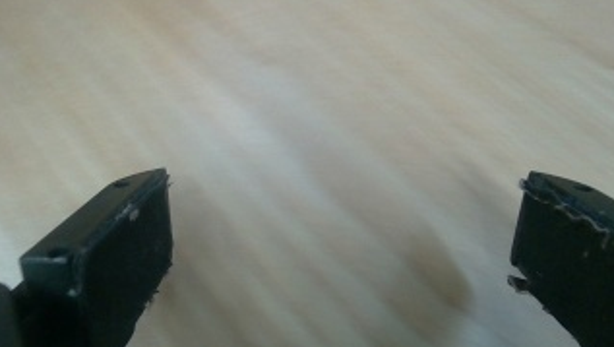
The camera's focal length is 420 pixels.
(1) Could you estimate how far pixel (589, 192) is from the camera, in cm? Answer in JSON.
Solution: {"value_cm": 8.2}
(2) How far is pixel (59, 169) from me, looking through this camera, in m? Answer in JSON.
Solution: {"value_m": 0.111}
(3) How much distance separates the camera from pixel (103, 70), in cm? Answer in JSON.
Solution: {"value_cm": 12.5}
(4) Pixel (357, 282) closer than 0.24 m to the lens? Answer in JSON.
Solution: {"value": true}
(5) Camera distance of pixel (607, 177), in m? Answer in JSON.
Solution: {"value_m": 0.135}
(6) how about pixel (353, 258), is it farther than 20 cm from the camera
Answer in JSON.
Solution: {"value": false}
